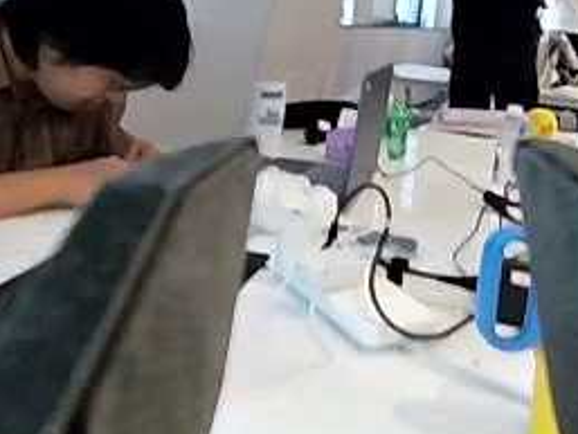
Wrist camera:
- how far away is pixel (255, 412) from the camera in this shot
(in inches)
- Its depth is about 23.2 in.
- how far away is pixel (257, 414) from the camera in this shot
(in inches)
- Its depth is about 23.1 in.
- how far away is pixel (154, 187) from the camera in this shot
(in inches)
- Its depth is about 3.1 in.
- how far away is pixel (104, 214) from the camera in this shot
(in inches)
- Its depth is about 2.9 in.
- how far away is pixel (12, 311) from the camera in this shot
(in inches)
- Its depth is about 2.6 in.
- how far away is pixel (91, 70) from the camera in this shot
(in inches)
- Its depth is about 42.1 in.
